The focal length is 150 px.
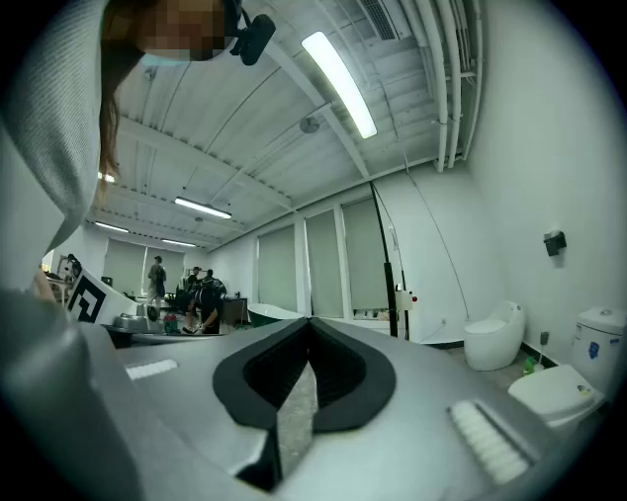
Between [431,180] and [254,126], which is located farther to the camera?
[431,180]

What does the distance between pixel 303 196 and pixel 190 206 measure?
2.13 m

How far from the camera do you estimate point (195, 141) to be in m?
1.34

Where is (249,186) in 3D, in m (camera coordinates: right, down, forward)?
(-1.049, -1.057, 2.228)

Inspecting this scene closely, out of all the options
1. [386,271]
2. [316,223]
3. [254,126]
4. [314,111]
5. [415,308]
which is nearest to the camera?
[386,271]

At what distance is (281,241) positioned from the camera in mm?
3526

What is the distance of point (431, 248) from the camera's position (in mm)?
1685

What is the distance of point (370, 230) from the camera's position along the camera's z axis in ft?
7.70

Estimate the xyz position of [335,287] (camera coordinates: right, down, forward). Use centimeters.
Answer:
(38.5, 63.4, 253.8)

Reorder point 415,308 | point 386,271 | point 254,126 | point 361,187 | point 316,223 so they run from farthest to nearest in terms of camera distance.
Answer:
1. point 316,223
2. point 361,187
3. point 415,308
4. point 254,126
5. point 386,271

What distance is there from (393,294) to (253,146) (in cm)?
221.3

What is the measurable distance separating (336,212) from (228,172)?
1.92 metres

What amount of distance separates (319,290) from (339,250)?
2.730 feet

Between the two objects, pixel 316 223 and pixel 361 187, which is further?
pixel 316 223

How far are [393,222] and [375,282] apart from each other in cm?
92.7

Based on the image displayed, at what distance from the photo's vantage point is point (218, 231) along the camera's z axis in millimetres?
4249

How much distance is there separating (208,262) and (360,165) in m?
6.52

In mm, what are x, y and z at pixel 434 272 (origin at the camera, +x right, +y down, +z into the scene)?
(1555, 288, 1619)

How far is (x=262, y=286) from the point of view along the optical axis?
144.19 inches

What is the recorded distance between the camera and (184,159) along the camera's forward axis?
1.40 metres

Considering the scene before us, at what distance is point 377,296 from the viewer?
2.09 m

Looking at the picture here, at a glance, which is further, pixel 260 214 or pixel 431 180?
pixel 260 214

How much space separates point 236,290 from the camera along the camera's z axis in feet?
13.41
